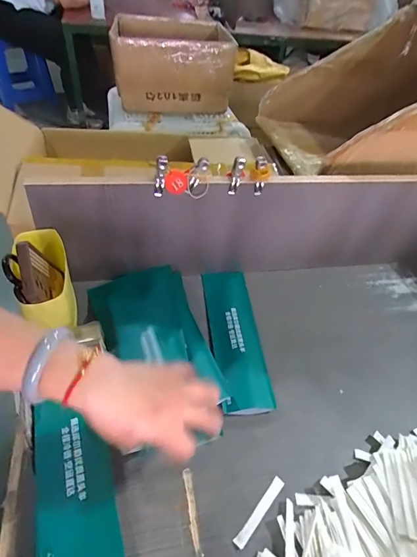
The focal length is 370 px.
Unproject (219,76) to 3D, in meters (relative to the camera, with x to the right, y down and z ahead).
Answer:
(0.031, -0.579, 1.072)

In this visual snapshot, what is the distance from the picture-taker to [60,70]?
2257 millimetres

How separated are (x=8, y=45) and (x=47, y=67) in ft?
0.860

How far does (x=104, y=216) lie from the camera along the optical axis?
580 mm

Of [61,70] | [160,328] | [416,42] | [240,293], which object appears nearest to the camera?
[160,328]

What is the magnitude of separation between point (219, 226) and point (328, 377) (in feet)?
0.987

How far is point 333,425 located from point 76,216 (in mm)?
485

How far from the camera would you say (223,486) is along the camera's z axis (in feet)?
1.520

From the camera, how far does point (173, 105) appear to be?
3.726ft

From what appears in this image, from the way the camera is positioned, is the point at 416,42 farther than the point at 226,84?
No

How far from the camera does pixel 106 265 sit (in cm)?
66.5

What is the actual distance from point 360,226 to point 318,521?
484mm

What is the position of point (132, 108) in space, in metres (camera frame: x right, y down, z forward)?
(-0.226, -0.504, 1.116)

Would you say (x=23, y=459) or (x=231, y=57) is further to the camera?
(x=231, y=57)

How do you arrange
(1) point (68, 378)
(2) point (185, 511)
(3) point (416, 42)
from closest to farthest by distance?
1. (1) point (68, 378)
2. (2) point (185, 511)
3. (3) point (416, 42)

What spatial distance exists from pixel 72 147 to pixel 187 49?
0.406 meters

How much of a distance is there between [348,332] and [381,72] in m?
0.677

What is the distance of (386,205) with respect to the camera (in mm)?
669

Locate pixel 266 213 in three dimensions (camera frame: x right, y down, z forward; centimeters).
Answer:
(9.8, -11.0, 63.7)

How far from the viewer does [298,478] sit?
18.74 inches

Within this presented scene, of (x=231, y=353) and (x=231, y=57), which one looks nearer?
(x=231, y=353)

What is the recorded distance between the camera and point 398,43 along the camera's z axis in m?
0.870

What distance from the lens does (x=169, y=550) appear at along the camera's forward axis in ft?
1.349
